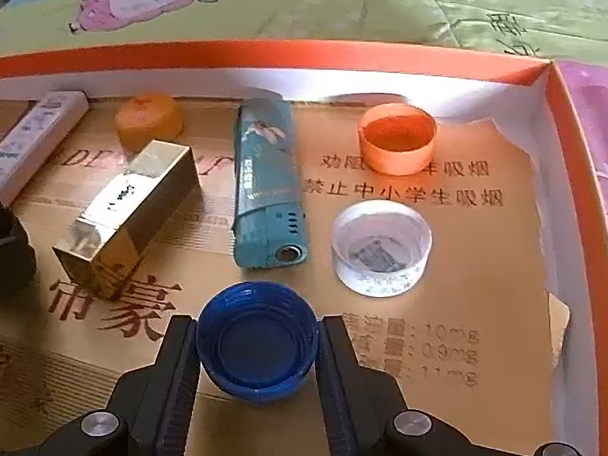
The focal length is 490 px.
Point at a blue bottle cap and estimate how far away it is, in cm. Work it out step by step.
Pixel: (259, 353)
Edge pixels: (255, 403), (260, 280)
Size in the image = √((260 − 255)² + (403 − 280)²) = 123 px
True size ≈ 3.0 cm
Depth = focal length × true size ÷ size in the image = 490 × 3.0 ÷ 123 = 12.0 cm
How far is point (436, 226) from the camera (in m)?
0.16
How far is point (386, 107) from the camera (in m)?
0.19
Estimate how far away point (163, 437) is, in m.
0.08
